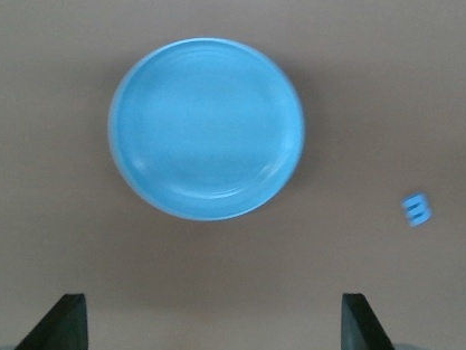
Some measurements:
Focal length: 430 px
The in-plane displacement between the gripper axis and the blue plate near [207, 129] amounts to 0.028 metres to the left and 0.046 metres up.
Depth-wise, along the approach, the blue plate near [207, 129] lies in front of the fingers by 0.308 metres.
